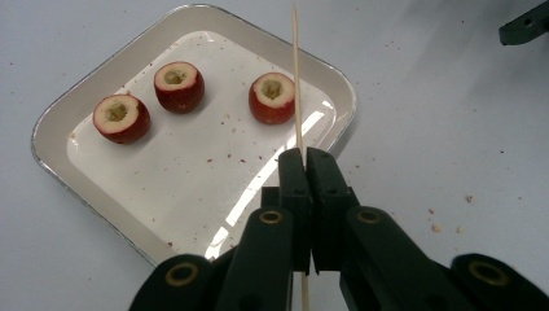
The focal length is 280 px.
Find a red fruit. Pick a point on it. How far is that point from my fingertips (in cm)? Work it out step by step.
Where the fingertips would meet: pixel (298, 174), depth ≈ 11.4 cm
Red fruit: pixel (180, 87), depth ≈ 16.5 cm
Forward = object depth - fingertip depth = 16.5 - 11.4 = 5.1 cm
Right of the fingertips ≈ -6.5 cm
Down from the fingertips ≈ -4.8 cm
Total distance = √(forward² + right² + down²) = √(5.1² + (-6.5)² + (-4.8)²) = 9.6 cm
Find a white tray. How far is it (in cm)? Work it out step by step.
Position in the image: (170, 185)
Edges: (105, 218), (267, 32)
Span in pixels = √((267 - 105)² + (218 - 32)²) = 247 px
True span ≈ 15.0 cm
Depth = focal length × true span / span in pixels = 280 × 15.0 / 247 = 17.0 cm
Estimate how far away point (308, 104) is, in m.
0.19
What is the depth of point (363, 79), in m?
0.20
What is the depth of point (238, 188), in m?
0.16
